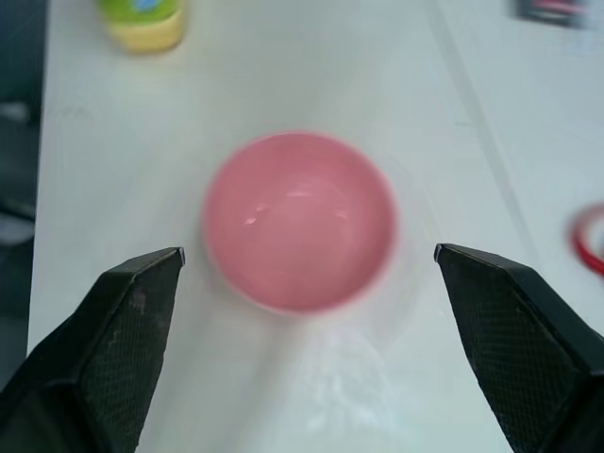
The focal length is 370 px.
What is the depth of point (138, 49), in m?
0.328
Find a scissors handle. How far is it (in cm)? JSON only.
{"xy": [587, 238], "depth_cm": 31.5}
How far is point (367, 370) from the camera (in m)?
0.261
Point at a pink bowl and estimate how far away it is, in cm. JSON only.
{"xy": [297, 220], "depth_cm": 28.4}
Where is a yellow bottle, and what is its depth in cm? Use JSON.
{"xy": [144, 21], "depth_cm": 30.3}
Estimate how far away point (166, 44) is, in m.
0.336
